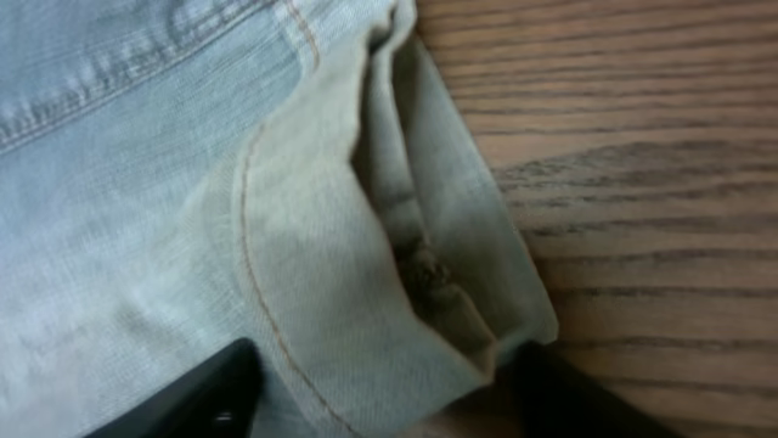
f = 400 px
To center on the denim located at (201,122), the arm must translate left.
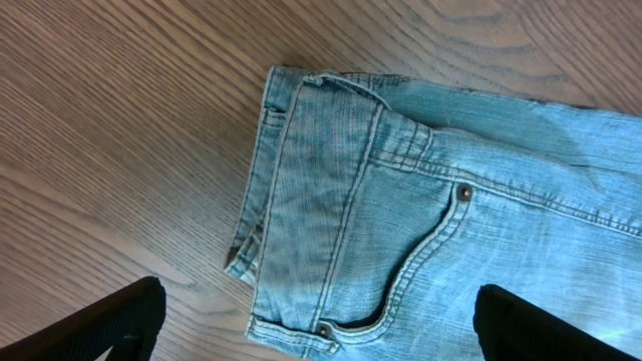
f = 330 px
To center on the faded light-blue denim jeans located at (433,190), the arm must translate right.
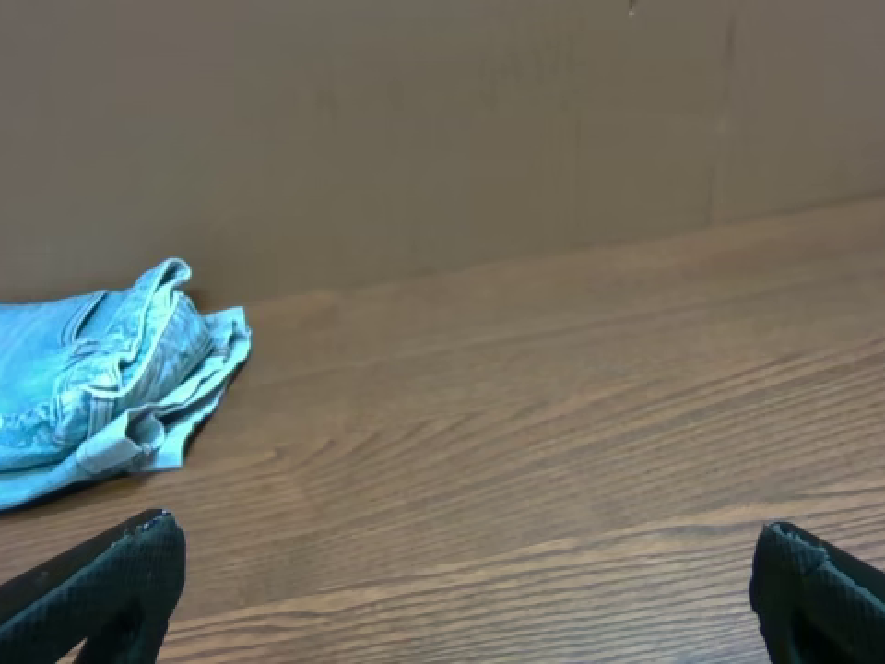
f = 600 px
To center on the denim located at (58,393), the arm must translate left.
